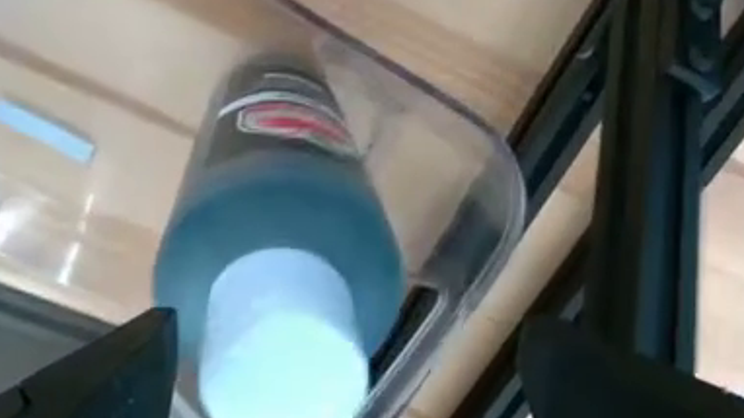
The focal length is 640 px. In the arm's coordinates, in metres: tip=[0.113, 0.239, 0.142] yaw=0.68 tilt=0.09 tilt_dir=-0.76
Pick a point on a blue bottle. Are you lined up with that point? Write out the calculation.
Blue bottle: at (279, 263)
Where the gripper would land: (351, 336)
Gap right in the picture ≈ -0.012 m
Gap up in the picture ≈ 0.014 m
Picture right, in the arm's axes = (cos(yaw), sin(yaw)) = (cos(0.68), sin(0.68)) = (0.778, 0.629)
Picture up, in the arm's axes = (-sin(yaw), cos(yaw)) = (-0.629, 0.778)
Move = gap right × picture right + gap up × picture up = -0.012 × (0.778, 0.629) + 0.014 × (-0.629, 0.778) = (-0.018, 0.003) m
Goal = tip + move = (0.113, 0.239) + (-0.018, 0.003) = (0.095, 0.242) m
Distance to move = √((-0.018)² + 0.003²) = 0.018 m
Lined up (within 0.02 m)? 0.018 < 0.02, so yes
